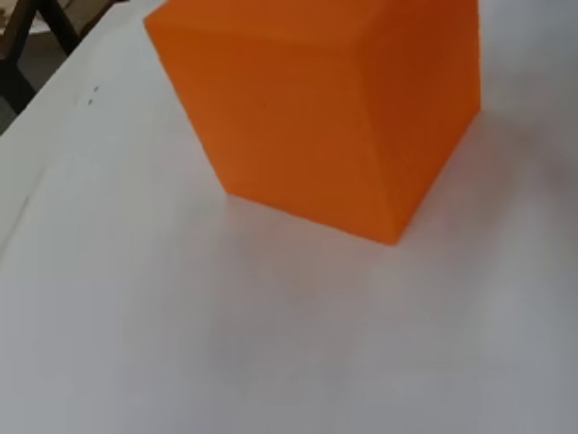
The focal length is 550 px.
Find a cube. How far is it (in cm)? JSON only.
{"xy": [326, 109], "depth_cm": 10.2}
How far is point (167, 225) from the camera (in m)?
0.146
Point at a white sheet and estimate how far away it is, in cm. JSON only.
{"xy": [271, 344], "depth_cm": 11.4}
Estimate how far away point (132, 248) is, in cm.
14.4
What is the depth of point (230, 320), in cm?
12.0
